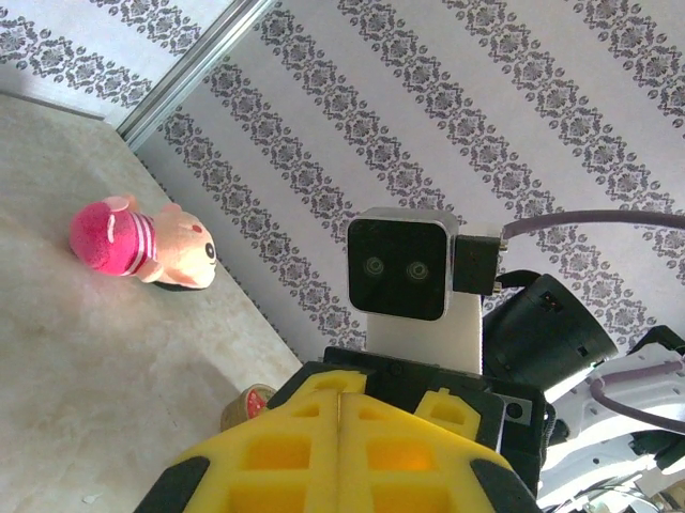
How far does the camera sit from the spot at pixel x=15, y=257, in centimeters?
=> The spot at pixel x=15, y=257 sits about 40.6 cm away.
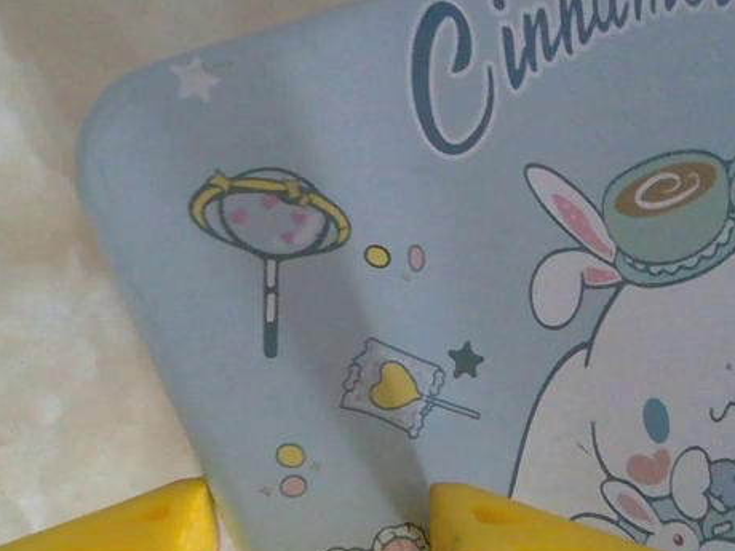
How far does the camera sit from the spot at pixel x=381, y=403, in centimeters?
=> The spot at pixel x=381, y=403 sits about 8.7 cm away.
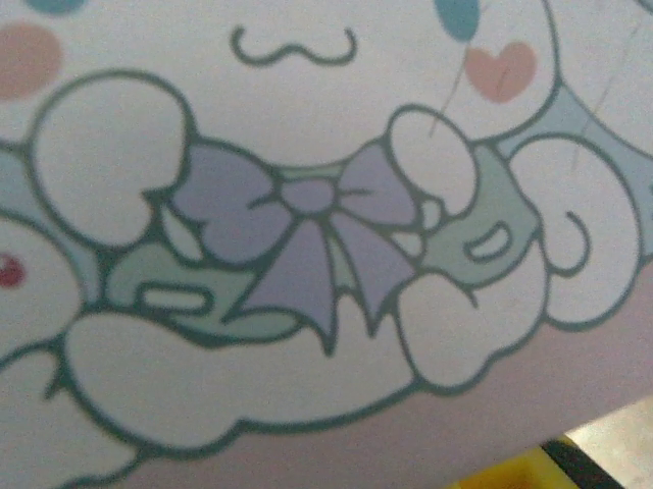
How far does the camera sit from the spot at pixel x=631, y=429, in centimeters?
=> The spot at pixel x=631, y=429 sits about 17.3 cm away.
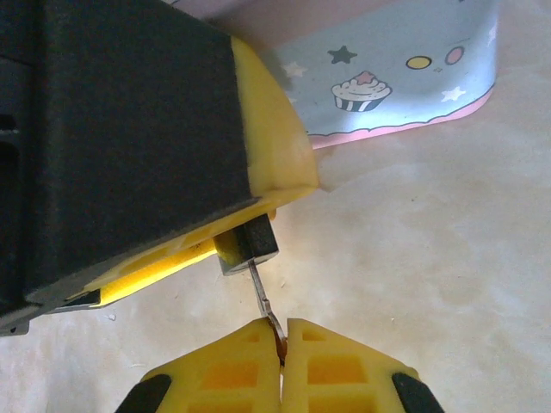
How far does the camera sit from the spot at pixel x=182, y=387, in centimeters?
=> The spot at pixel x=182, y=387 sits about 6.0 cm away.
